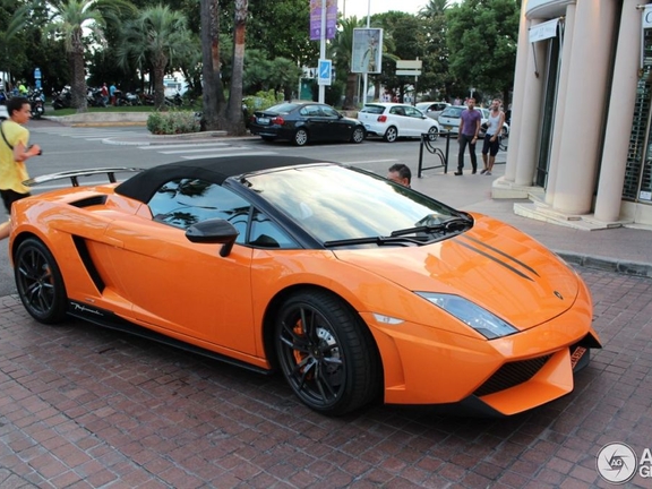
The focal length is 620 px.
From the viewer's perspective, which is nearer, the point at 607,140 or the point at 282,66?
the point at 607,140

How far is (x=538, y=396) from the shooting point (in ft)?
10.4

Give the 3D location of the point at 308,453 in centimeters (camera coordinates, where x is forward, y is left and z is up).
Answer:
(320, 9, -108)

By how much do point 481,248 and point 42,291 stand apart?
341cm

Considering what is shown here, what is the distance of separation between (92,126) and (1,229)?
24.5 metres

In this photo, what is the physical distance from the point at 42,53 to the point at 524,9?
1563 inches

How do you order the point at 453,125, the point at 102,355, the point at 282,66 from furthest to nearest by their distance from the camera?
the point at 282,66 > the point at 453,125 > the point at 102,355

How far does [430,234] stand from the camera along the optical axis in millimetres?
3972

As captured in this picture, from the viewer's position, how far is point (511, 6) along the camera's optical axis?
3888cm

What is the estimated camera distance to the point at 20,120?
247 inches

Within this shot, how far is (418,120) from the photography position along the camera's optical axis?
2591 cm

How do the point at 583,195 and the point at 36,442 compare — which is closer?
the point at 36,442

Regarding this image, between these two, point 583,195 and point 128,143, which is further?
point 128,143

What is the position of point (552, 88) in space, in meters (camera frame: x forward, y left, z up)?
(10.99, -4.04, 2.77)

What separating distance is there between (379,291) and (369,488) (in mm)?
961

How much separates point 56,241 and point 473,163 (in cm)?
1224

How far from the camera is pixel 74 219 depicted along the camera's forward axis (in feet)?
15.2

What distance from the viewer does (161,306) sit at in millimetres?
4143

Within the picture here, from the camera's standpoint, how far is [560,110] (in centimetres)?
910

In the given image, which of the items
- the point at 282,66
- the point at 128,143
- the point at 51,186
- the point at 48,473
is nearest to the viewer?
the point at 48,473

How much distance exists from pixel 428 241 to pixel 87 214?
252cm

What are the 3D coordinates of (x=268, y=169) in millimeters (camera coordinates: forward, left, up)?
(4302, 396, 522)

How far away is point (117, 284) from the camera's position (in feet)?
14.6
